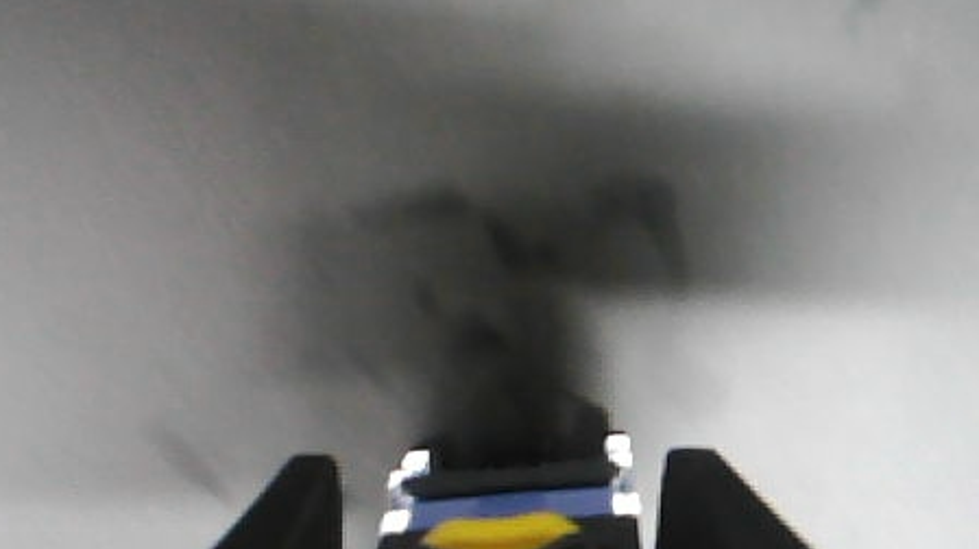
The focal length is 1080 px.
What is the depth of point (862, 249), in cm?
15.1
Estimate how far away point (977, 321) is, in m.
0.154
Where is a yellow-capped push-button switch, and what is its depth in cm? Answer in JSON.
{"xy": [515, 534], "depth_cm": 11.5}
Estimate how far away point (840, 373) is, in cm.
15.3
